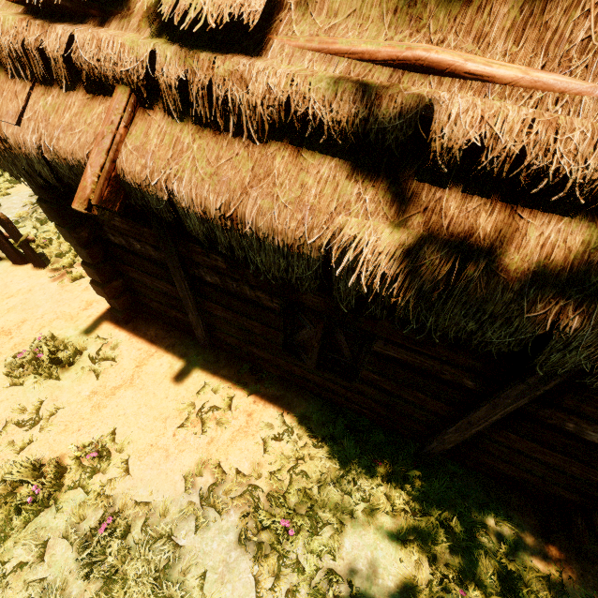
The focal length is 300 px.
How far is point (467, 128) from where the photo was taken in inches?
66.6

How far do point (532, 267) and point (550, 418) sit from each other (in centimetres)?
203

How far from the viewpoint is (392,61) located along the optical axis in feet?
6.18

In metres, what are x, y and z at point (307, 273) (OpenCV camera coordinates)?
(0.07, -0.20, 2.36)

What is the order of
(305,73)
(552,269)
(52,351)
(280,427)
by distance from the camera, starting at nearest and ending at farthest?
(552,269) < (305,73) < (280,427) < (52,351)

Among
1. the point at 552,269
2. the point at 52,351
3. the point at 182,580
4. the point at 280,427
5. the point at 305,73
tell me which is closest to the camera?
the point at 552,269

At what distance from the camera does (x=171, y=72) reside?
2.20 m

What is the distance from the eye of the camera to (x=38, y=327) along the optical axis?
5.53 m

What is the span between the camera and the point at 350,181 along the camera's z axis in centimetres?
205

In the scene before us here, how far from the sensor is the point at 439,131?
173 cm

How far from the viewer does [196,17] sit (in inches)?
91.6

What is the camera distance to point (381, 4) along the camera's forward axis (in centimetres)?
198

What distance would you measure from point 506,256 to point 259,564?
13.7ft

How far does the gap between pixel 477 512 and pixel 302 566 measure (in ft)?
7.93

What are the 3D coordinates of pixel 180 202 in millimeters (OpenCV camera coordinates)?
(-966, -783, 2443)

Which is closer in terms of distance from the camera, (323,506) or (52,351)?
(323,506)

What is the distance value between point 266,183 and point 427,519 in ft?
14.8

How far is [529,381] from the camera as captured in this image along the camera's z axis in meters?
2.54

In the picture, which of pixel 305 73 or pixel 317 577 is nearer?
pixel 305 73

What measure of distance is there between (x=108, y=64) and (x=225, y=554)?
202 inches

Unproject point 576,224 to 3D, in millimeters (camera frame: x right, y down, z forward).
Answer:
(1592, -428, 1719)

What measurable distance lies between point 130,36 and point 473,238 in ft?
9.73

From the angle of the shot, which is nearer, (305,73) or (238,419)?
(305,73)
